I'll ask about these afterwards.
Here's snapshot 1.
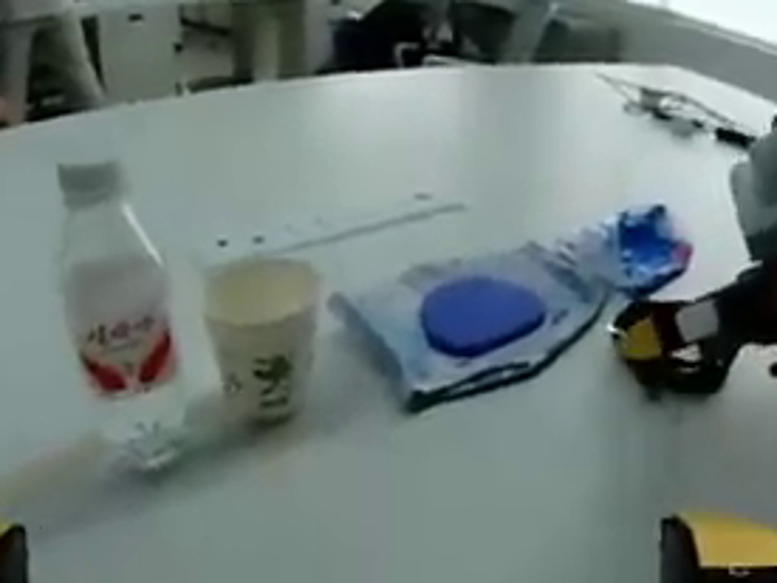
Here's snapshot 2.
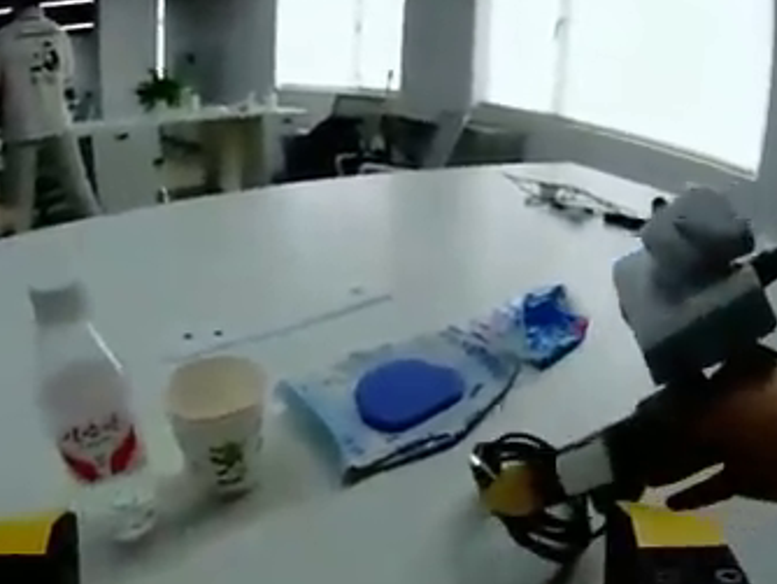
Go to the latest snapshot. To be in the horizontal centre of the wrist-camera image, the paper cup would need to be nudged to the right.
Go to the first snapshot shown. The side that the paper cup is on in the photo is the left.
